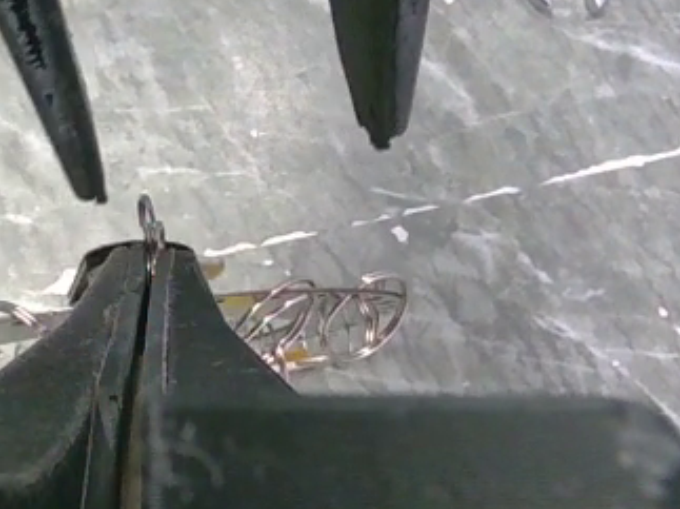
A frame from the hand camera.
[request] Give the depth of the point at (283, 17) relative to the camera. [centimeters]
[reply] 42.2
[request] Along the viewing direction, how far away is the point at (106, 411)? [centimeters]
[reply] 8.4
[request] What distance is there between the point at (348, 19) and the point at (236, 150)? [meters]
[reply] 0.252
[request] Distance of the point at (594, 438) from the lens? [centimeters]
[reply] 3.6
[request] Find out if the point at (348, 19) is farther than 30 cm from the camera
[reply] no
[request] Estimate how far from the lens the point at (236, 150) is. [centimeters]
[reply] 39.5
